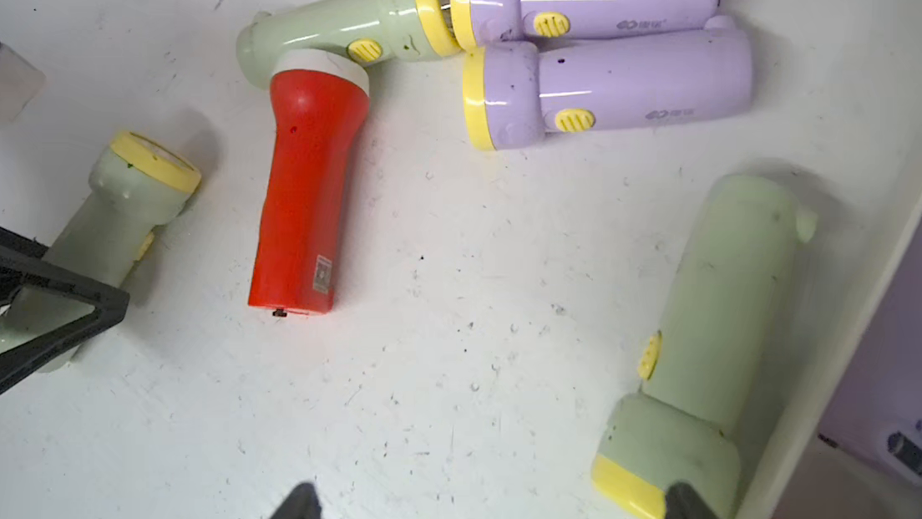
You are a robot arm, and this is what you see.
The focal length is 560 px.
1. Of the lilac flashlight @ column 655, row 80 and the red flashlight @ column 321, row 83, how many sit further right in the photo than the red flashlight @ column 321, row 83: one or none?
one
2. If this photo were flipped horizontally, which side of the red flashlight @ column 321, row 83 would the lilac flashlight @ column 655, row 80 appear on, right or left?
left
